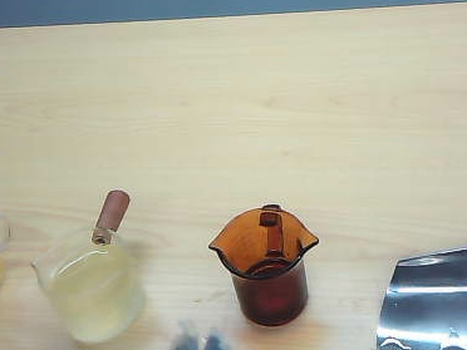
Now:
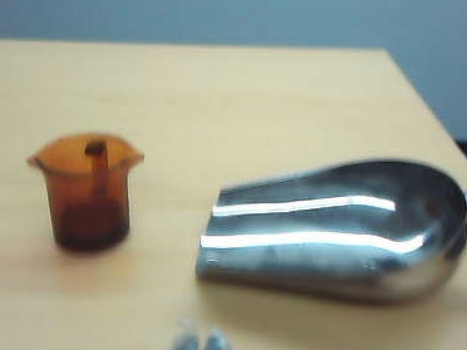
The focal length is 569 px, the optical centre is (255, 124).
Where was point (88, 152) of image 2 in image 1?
[263, 224]
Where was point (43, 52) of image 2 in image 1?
[202, 34]
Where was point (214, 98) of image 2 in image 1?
[379, 93]
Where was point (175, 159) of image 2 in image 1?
[344, 191]
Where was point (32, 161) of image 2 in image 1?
[214, 248]
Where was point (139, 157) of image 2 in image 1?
[313, 240]
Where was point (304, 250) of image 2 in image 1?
out of view
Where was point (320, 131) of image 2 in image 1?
out of view
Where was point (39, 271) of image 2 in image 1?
[229, 344]
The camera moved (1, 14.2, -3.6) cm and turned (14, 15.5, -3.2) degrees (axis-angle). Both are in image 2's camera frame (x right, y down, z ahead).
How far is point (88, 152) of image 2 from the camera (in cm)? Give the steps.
Same point in image 1: (263, 224)
Lens distortion: small
With the camera's turn undone = (263, 224) rotated by (-14, -15.5, 3.2) degrees = (89, 380)
Parallax in y = 380 - 152 = 228 px
Pixels from centre = 380 - 124 = 256 px
Depth = (focal length * move down - pixels from centre * move ahead) / parallax = (569 * 14.2 - 256 * (-3.6)) / 228 = (8079.8 - (-921.6)) / 228 = 9001.4 / 228 = 39.5 cm
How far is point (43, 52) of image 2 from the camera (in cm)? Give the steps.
Same point in image 1: (202, 34)
Lens distortion: small
With the camera's turn undone = (202, 34) rotated by (-14, -15.5, 3.2) degrees = (41, 166)
Parallax in y = 166 - 52 = 114 px
Pixels from centre = 166 - 124 = 42 px
Depth = (focal length * move down - pixels from centre * move ahead) / parallax = (569 * 14.2 - 42 * (-3.6)) / 114 = (8079.8 - (-151.2)) / 114 = 8231 / 114 = 72.2 cm
